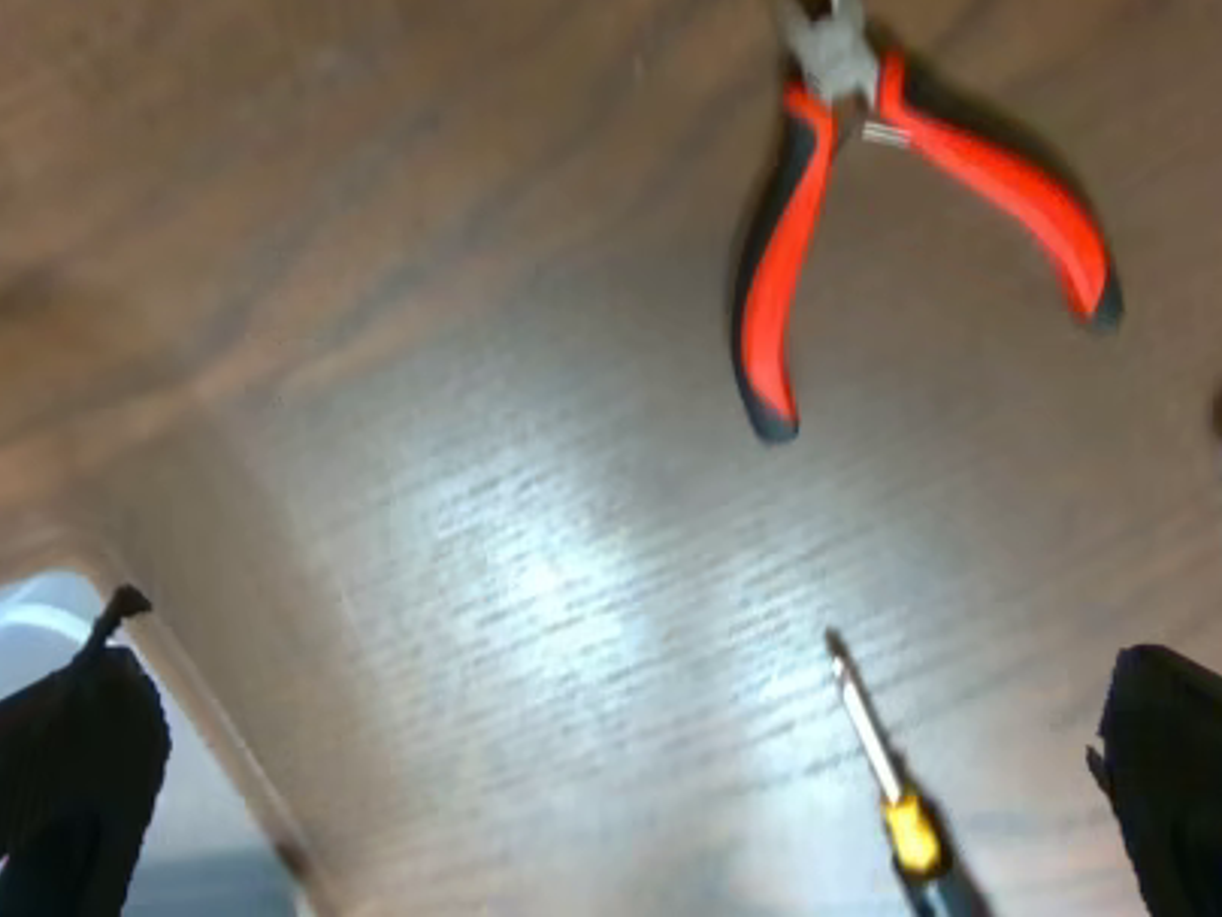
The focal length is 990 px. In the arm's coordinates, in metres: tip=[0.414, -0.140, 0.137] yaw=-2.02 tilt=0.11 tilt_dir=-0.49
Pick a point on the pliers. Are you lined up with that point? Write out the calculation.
Pliers: at (857, 71)
Going straight down, the gripper lands at: (624, 321)
Offset right in the picture ≈ 0.049 m
Offset up in the picture ≈ 0.058 m
Picture right, in the arm's axes = (cos(yaw), sin(yaw)) = (cos(-2.02), sin(-2.02)) = (-0.434, -0.901)
Picture up, in the arm's axes = (-sin(yaw), cos(yaw)) = (0.901, -0.434)
Move = offset right * picture right + offset up * picture up = 0.049 * (-0.434, -0.901) + 0.058 * (0.901, -0.434) = (0.031, -0.069) m
New position = tip + move = (0.414, -0.140) + (0.031, -0.069) = (0.445, -0.209) m
Distance to move = sqrt(0.031^2 + (-0.069)^2) = 0.076 m
Lined up (within 0.02 m)? 0.076 >= 0.02, so no
